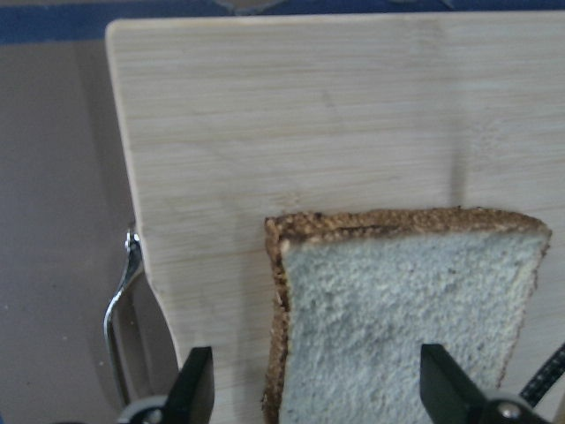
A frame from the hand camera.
the bread at (x=397, y=328) left or right of hand	right
the bread at (x=397, y=328) vertical alignment error from the gripper axis, hand camera (inches)	up 0.6
estimated depth of the bread at (x=397, y=328) (inches)	6.0
